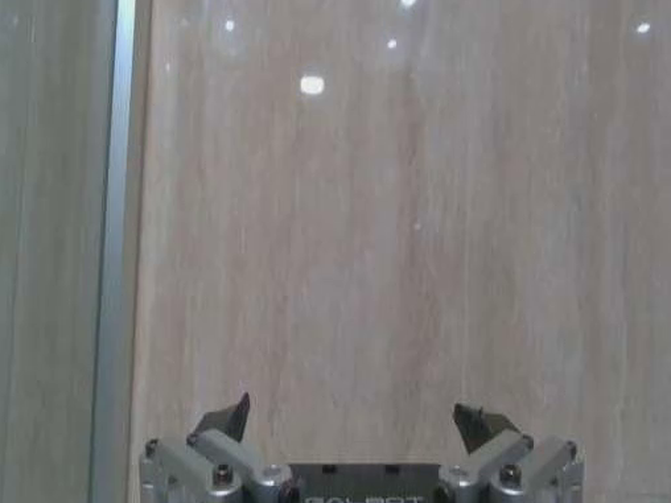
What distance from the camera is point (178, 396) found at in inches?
21.65

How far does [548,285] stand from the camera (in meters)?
0.580

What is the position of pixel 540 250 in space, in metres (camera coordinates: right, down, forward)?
(0.280, 0.000, 0.584)

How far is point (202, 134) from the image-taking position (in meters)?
0.594

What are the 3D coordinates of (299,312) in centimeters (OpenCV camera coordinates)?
(-4.9, 6.2, 56.6)

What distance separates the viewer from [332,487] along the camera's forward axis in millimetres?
134

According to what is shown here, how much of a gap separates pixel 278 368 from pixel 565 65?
510mm

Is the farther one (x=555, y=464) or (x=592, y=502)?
(x=592, y=502)

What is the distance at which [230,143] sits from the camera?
592 millimetres

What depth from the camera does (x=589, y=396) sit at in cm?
56.9

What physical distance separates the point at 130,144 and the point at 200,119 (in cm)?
9.5

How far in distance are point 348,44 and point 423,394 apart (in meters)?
0.375

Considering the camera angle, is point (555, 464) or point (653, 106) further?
point (653, 106)

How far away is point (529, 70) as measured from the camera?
61.0 centimetres

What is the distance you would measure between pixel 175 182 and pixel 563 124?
1.765 ft

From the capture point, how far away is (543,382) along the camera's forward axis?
568mm

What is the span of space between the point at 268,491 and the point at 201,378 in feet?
1.503

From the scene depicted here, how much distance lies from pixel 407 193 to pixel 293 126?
0.170 meters

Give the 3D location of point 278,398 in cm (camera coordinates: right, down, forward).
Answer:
(-7.6, 14.5, 55.3)

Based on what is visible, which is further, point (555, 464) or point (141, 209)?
point (141, 209)

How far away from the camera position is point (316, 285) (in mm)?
570
